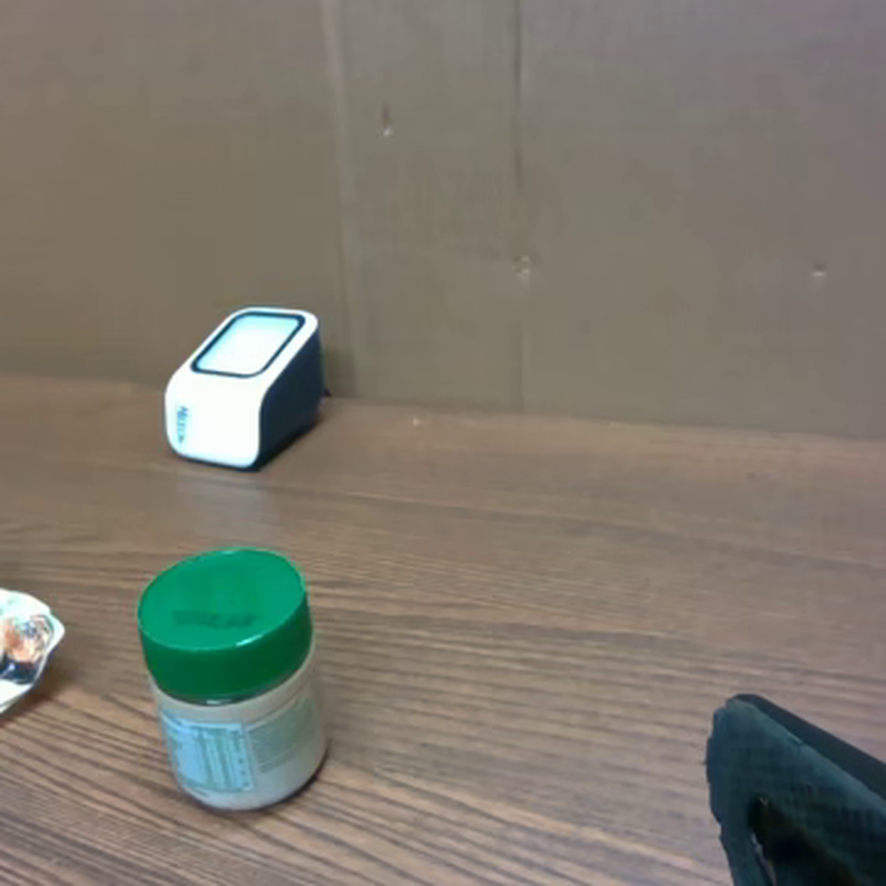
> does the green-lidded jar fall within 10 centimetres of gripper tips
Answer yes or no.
No
